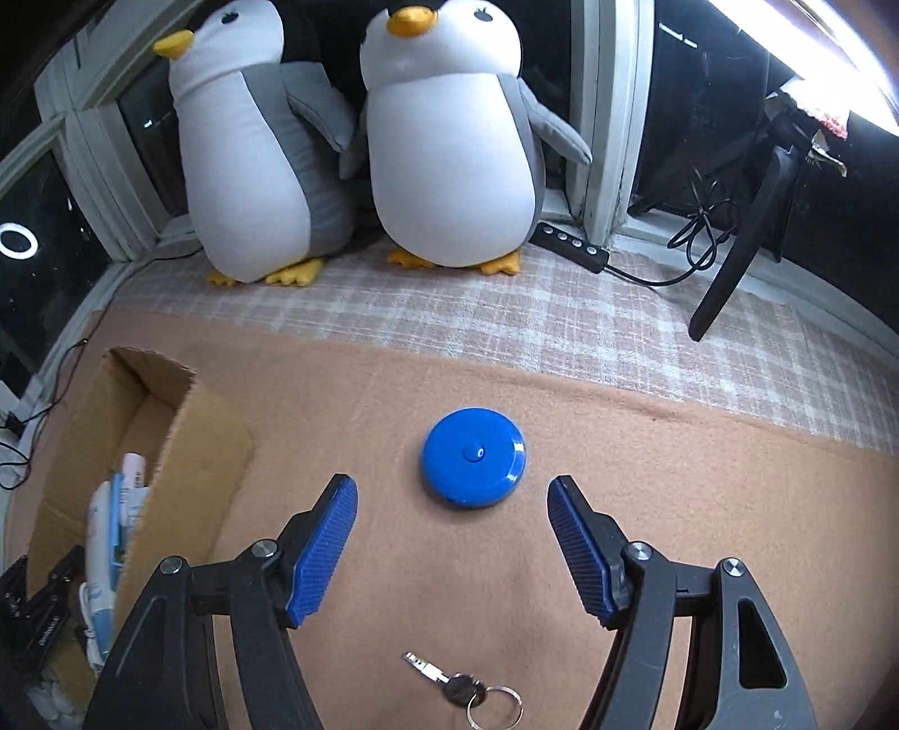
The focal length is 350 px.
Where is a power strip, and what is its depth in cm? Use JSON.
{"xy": [571, 245], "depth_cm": 25.1}
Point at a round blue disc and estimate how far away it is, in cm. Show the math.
Location: (473, 465)
Endpoints: (421, 458), (526, 458)
Apparent span = 526 - 421 = 105 px
Real span ≈ 5.0 cm
Distance = focal length · real span / apparent span = 350 · 5.0 / 105 = 16.7 cm
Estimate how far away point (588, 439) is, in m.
0.174
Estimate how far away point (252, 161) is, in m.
0.183
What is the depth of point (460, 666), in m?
0.120
